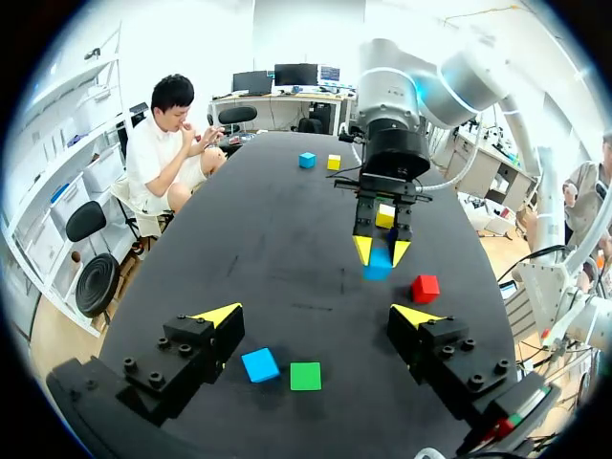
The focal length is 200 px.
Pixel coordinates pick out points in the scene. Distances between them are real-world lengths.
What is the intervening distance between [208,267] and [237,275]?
0.05 metres

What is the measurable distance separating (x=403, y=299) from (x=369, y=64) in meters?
0.35

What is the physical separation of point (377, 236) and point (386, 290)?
0.11 m

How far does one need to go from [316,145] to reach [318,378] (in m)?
0.64

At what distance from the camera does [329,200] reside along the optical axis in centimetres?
41.4

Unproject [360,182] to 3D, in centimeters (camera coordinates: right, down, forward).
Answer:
(5.5, -6.4, 24.0)

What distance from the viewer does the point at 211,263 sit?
0.933 feet

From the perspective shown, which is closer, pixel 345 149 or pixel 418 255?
pixel 418 255

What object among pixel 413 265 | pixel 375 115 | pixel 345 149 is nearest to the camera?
pixel 375 115

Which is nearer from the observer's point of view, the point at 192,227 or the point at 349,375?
the point at 349,375

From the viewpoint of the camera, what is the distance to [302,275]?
0.28 meters

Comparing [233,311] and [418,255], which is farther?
[418,255]

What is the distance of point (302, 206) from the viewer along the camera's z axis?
0.40m

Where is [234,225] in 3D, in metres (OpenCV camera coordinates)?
(-0.147, -0.016, 0.347)

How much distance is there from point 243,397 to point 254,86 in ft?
10.84

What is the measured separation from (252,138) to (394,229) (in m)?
0.65

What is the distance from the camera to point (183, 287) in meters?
0.25

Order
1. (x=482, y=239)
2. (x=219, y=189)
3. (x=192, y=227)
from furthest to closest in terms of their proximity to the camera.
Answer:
(x=482, y=239), (x=219, y=189), (x=192, y=227)

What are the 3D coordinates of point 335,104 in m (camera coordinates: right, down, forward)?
(0.243, -1.586, 2.101)

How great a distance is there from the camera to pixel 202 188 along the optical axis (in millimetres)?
429

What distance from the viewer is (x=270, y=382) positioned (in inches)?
6.95

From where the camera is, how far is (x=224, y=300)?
0.800 ft

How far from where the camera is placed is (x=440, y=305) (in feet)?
0.82
